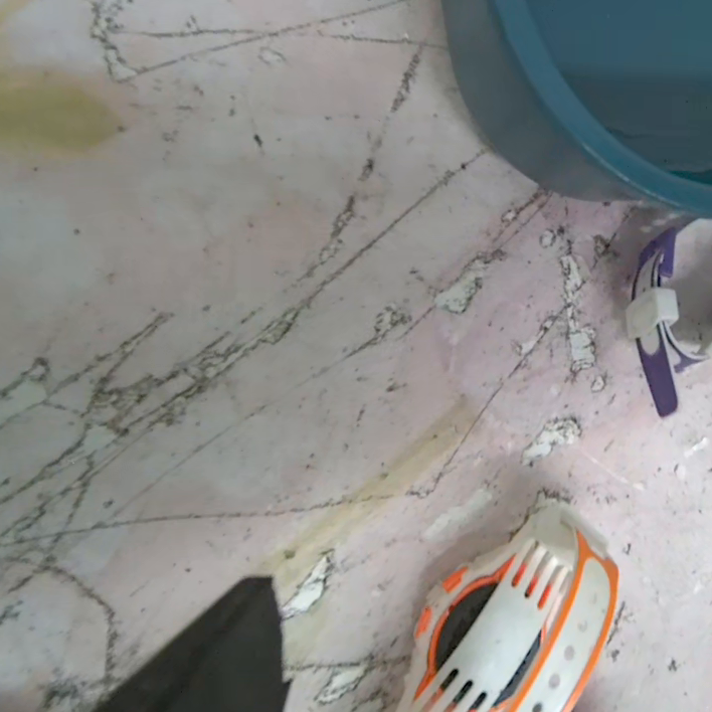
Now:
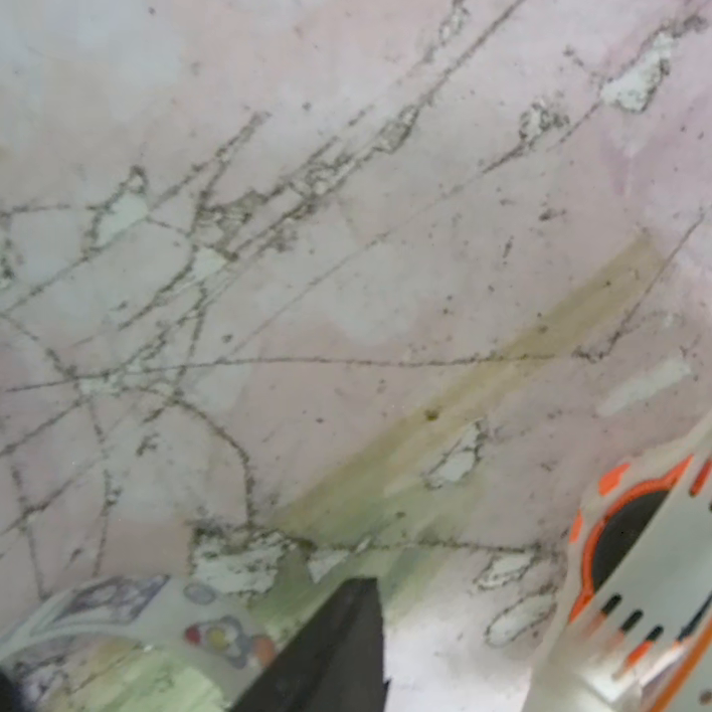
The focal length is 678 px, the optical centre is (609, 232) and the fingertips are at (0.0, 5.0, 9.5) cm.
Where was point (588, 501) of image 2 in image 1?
[435, 599]
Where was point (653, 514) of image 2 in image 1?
[485, 603]
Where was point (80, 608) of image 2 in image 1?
out of view
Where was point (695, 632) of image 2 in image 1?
[512, 691]
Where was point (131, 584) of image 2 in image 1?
out of view
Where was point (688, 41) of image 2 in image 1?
[494, 266]
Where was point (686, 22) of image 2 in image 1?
[493, 254]
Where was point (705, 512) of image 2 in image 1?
[521, 598]
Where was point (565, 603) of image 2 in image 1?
[412, 685]
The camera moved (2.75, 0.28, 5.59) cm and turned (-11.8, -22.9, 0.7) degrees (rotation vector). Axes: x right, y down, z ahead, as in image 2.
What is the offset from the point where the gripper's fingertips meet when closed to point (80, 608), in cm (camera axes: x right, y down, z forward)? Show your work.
Same point in image 1: out of view, so can't triangulate
Depth ≈ 10.6 cm
Right of the camera ≈ -8.3 cm
Down from the camera ≈ 5.5 cm
Offset = (right, down, depth) - fingertips = (-8.3, 5.5, 10.6) - (0.0, 5.0, 9.5) = (-8.3, 0.5, 1.1) cm
Between the fingers? no
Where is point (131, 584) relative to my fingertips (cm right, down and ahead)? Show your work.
Same point in image 1: out of view, so can't triangulate
Depth ≈ 11.2 cm
Right of the camera ≈ -7.9 cm
Down from the camera ≈ 5.5 cm
Offset = (right, down, depth) - fingertips = (-7.9, 5.5, 11.2) - (0.0, 5.0, 9.5) = (-7.9, 0.5, 1.7) cm
Between the fingers? no
